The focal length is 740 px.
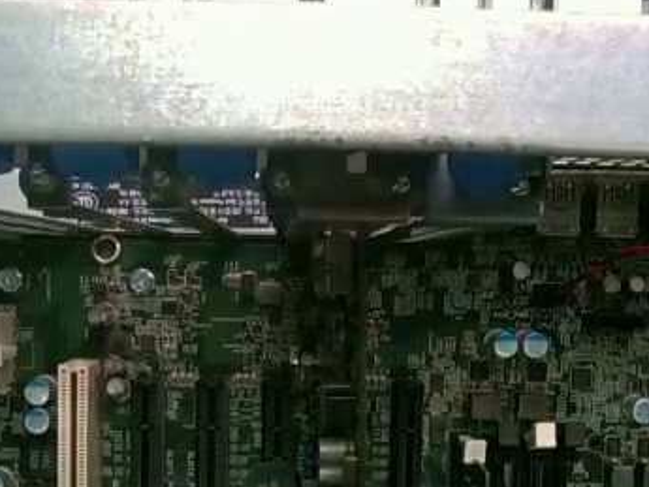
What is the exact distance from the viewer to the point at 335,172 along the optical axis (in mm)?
127

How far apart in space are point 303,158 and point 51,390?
141 mm

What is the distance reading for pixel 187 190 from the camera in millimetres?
128

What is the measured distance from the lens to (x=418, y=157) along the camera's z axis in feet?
0.41

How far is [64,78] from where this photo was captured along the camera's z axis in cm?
8.5

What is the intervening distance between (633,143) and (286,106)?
0.134ft

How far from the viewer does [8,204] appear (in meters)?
0.14

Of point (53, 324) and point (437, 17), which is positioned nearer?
point (437, 17)

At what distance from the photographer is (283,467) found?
23.2cm

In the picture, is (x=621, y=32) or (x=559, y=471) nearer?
(x=621, y=32)

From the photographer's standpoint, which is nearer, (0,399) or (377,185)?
(377,185)

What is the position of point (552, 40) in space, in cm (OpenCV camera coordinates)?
(2.6, -2.3, 8.8)

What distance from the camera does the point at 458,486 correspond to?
22.8cm

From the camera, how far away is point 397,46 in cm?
8.7

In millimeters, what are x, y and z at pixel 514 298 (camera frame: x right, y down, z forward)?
(61, 18, 238)

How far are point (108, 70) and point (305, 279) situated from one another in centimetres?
15.5

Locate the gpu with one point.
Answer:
(328, 461)
